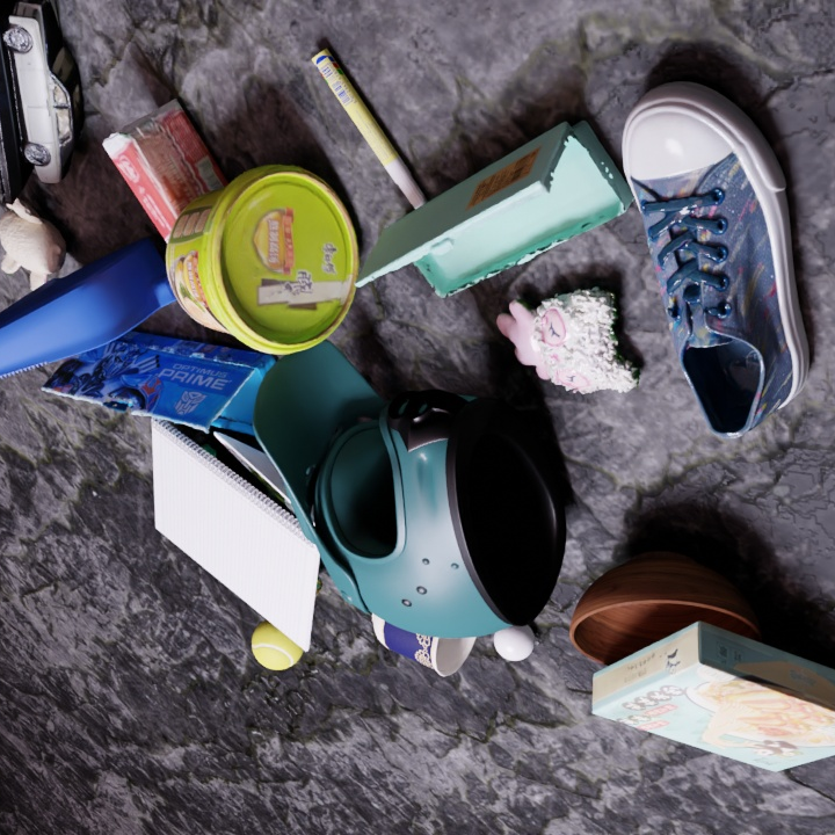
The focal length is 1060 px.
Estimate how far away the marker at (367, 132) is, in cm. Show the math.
Edges: (317, 51), (422, 206)
Real size across the line of sight: about 13.8 cm
Size in the image = sqrt((422 - 317)^2 + (206 - 51)^2) = 187 px
Distance = focal length * real size / size in the image = 1060 * 13.8 / 187 = 78.2 cm
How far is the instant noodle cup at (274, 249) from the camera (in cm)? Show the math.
Edges: (164, 263), (360, 263)
Real size across the line of sight: about 15.7 cm
Size in the image = 360 - 164 = 196 px
Distance = focal length * real size / size in the image = 1060 * 15.7 / 196 = 84.9 cm
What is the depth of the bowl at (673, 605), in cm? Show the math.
Edges: (569, 633), (748, 603)
Real size across the line of sight: about 14.9 cm
Size in the image = sqrt((748 - 569)^2 + (633 - 603)^2) = 181 px
Distance = focal length * real size / size in the image = 1060 * 14.9 / 181 = 87.3 cm
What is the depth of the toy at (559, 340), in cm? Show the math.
Edges: (497, 318), (637, 382)
Real size across the line of sight: about 11.5 cm
Size in the image = sqrt((637 - 497)^2 + (382 - 318)^2) = 154 px
Distance = focal length * real size / size in the image = 1060 * 11.5 / 154 = 79.2 cm
